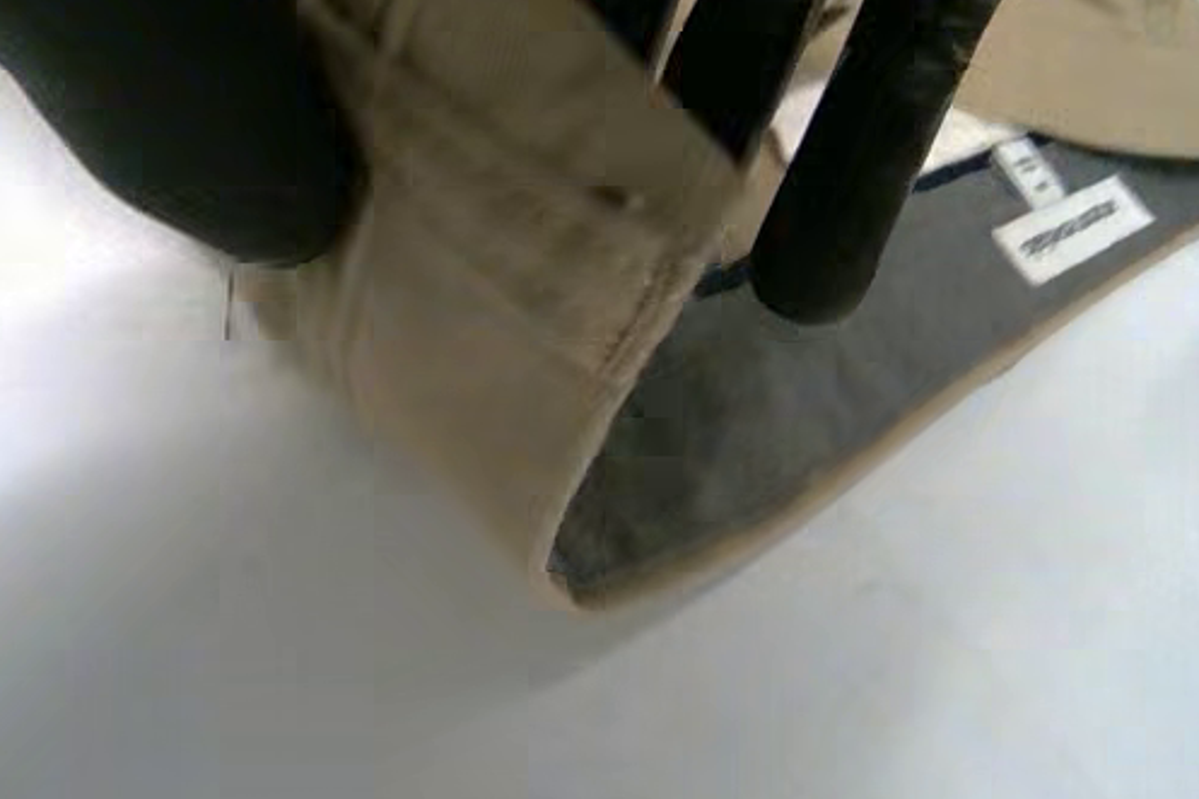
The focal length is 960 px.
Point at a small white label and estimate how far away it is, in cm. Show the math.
Location: (1062, 235)
Edge pixels: (1059, 200), (1089, 259)
Apparent size = √((1089 - 1059)² + (259 - 200)²) = 66 px
Physical size ≈ 1.7 cm
Depth = focal length · physical size / apparent size = 960 · 1.7 / 66 = 24.7 cm
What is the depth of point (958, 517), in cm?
18.1
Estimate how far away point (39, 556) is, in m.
0.123
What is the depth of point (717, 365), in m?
0.180
